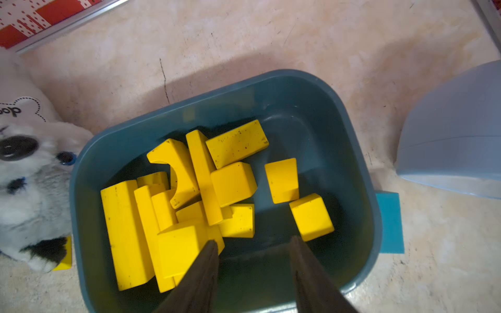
Which side edge of the image, left or right, would the grey-and-white plush toy located at x=46, y=138 reach if pushed sideways along the longest route out?
Answer:
right
Reading the camera's view from left to right, is the gripper reached after the grey-and-white plush toy located at x=46, y=138?
Answer:
yes
